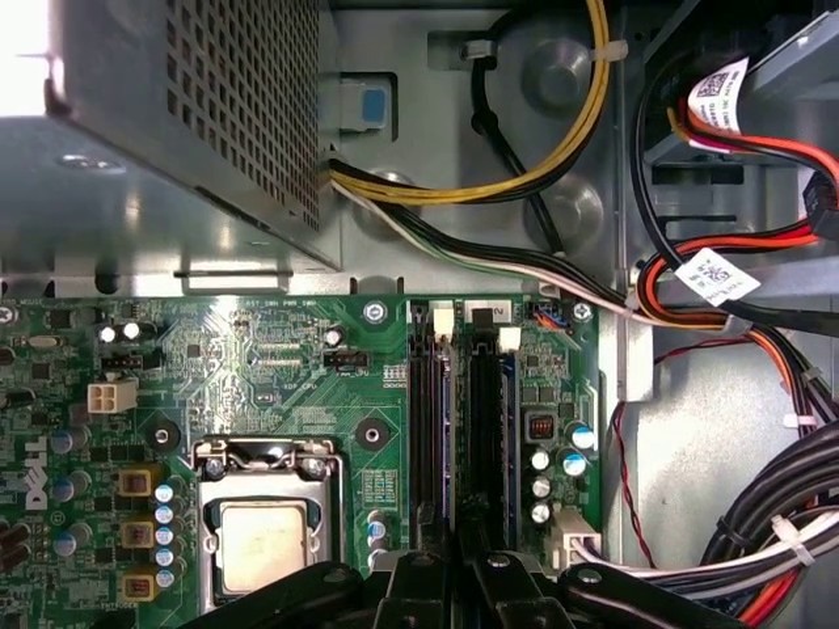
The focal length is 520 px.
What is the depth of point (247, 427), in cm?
18.4
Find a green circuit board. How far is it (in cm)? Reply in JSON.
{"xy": [237, 366], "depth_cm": 18.4}
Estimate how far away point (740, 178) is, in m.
0.19
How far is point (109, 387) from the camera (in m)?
0.17
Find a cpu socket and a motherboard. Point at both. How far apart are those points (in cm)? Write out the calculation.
Cpu socket: at (269, 518), depth ≈ 17.8 cm
Motherboard: at (202, 446), depth ≈ 18.2 cm
Difference in the image plane ≈ 3.4 cm
Depth difference = 18.2 − 17.8 = 0.4 cm
Straight-line distance = √(difference in the image plane² + depth difference²) = √(3.4² + 0.4²) = 3.4 cm
